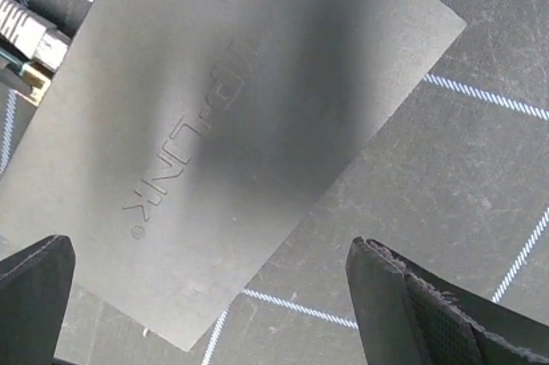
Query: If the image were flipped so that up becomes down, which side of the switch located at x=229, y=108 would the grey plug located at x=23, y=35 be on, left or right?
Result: left
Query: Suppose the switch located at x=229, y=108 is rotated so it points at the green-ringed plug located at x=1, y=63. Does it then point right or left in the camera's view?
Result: left
